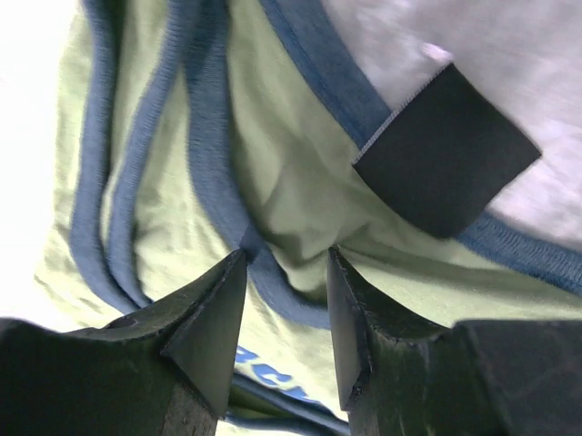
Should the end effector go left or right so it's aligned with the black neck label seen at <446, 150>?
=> Right.
